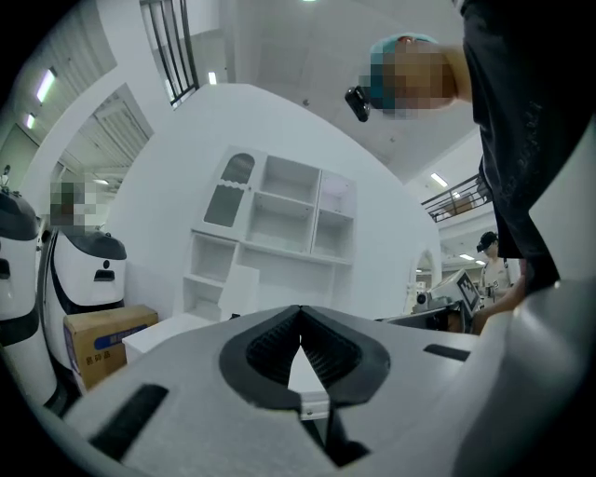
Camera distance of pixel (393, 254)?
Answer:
Maybe 120.2 cm.
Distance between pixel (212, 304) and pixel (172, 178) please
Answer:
Approximately 108.6 cm.
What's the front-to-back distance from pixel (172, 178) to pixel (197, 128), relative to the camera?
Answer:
The gap is 17.3 cm.
